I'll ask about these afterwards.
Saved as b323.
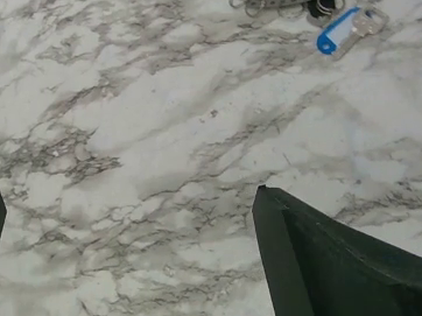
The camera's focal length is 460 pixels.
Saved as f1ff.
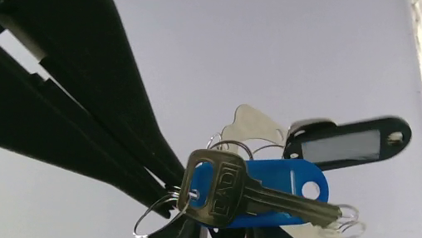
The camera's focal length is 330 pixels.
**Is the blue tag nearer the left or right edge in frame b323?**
Right.

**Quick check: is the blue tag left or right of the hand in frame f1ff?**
Right.

